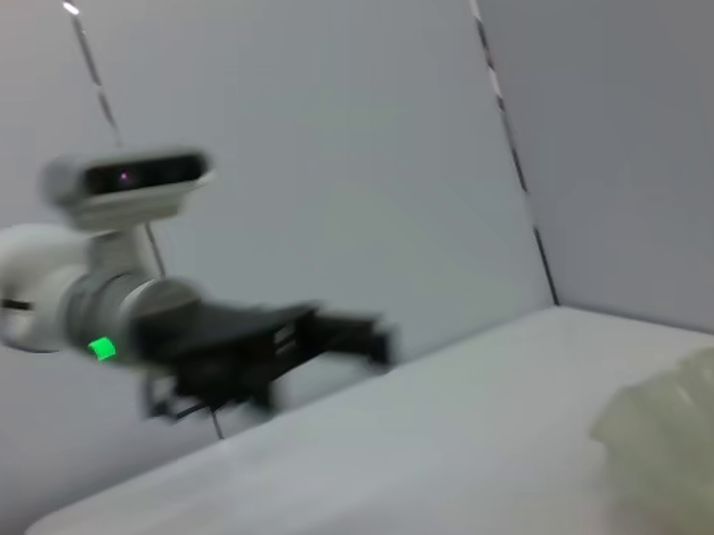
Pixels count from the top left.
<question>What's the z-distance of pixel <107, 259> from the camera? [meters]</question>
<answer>0.534 m</answer>
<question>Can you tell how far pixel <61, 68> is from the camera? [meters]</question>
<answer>0.832 m</answer>
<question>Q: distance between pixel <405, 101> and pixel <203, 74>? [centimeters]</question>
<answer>21.5 cm</answer>
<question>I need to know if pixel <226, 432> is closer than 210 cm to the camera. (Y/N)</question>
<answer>Y</answer>
